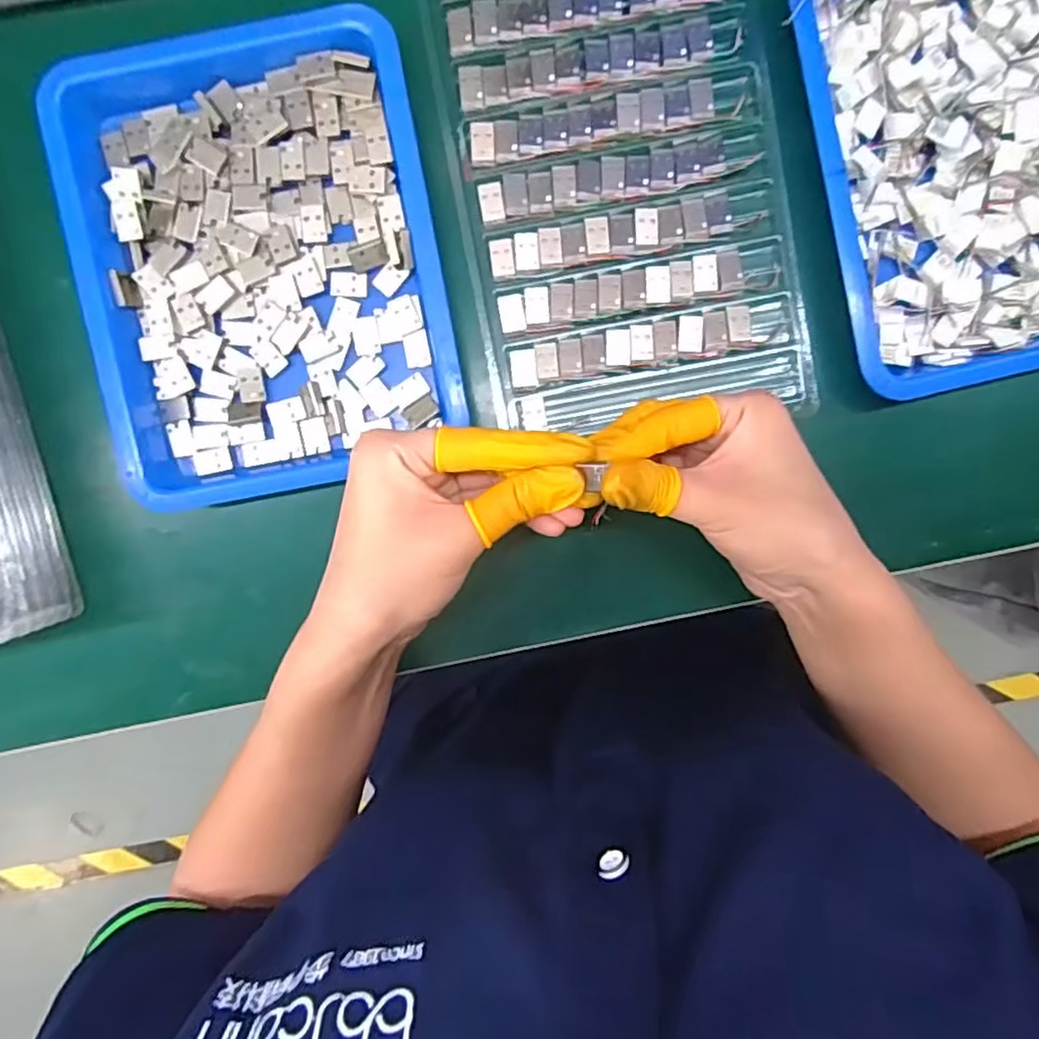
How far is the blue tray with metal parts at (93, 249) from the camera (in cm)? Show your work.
Edges: (208, 30), (302, 491)
Physical size ~ 23.3 cm
Apparent size = sqrt((302 - 208)**2 + (491 - 30)**2) = 470 px
Focal length ~ 640 px
Depth = focal length * physical size / apparent size = 640 * 23.3 / 470 = 31.7 cm
